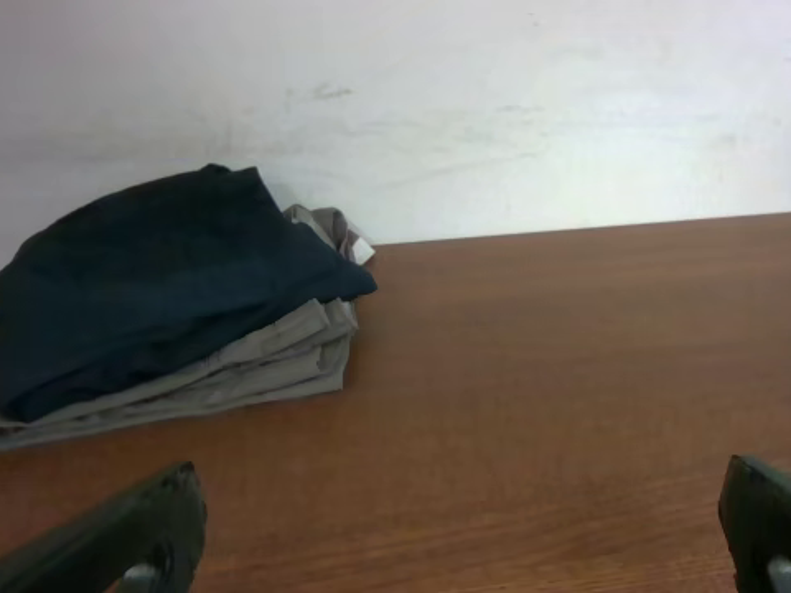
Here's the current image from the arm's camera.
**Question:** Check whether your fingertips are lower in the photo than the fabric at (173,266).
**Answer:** Yes

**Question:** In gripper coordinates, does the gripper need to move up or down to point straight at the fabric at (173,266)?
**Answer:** Down

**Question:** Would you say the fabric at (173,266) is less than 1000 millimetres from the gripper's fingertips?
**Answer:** Yes

